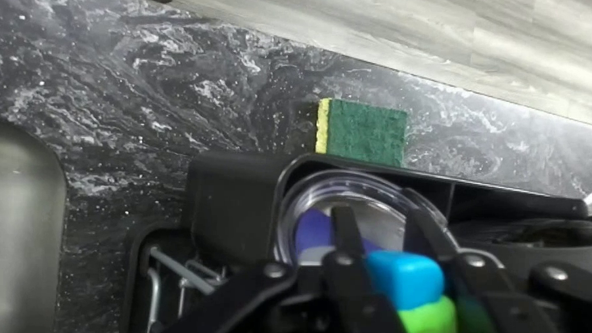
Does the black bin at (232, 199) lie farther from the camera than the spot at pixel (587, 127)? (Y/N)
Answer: N
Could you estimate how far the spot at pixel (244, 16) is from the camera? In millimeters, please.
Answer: approximately 1256 millimeters
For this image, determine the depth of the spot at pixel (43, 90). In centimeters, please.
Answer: approximately 27.7 centimeters
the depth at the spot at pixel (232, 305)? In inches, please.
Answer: approximately 4.2 inches
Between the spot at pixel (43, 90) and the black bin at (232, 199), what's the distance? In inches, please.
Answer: approximately 5.6 inches
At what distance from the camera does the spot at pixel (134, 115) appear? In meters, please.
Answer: approximately 0.304 meters
